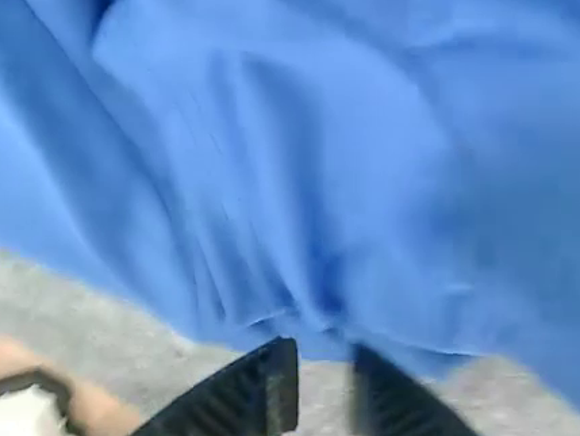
the surface at [222, 416] or the surface at [179, 301] nearer camera: surface at [222, 416]
the surface at [246, 415] depth value (centimeters): 10.6
closer one (the surface at [518, 394], the surface at [15, 360]): surface at [518, 394]
the surface at [465, 402] depth estimate (centimeters): 20.9
viewer distance to the surface at [141, 385] (centimeters): 23.8
